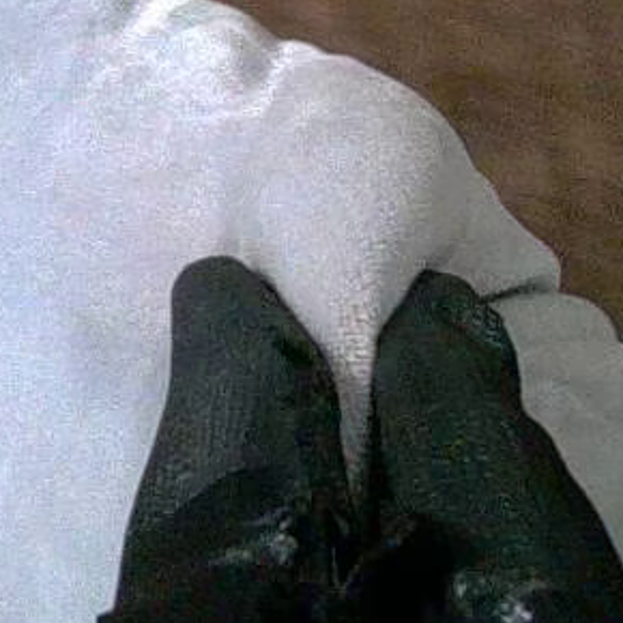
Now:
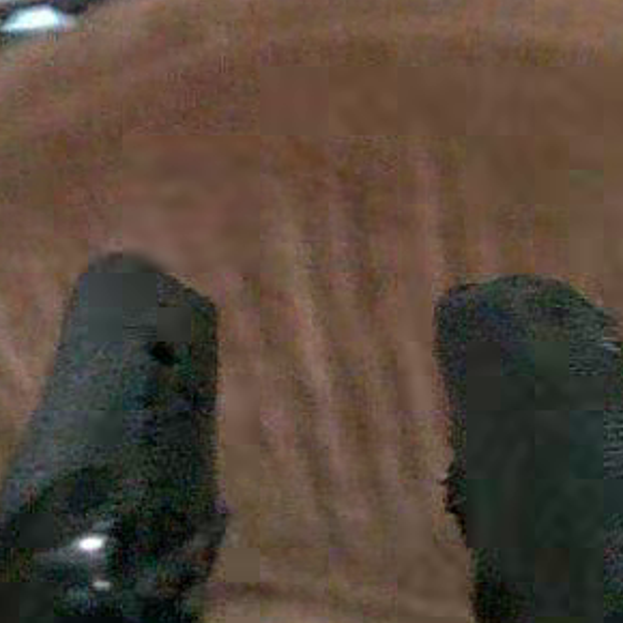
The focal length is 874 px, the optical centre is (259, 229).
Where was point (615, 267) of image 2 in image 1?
out of view
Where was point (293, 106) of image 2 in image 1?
out of view
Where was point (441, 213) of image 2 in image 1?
out of view
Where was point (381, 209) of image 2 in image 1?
out of view
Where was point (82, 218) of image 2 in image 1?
out of view
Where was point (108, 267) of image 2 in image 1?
on the gripper
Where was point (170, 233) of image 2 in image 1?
out of view
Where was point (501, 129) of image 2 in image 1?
out of view
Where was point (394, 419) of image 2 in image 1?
out of view
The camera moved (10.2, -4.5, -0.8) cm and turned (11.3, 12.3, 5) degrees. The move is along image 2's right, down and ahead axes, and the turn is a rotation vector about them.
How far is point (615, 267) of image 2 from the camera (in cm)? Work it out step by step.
Same point in image 1: out of view, so can't triangulate
Depth: about 35.6 cm
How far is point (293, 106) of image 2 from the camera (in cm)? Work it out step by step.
Same point in image 1: out of view, so can't triangulate
Depth: about 43.6 cm
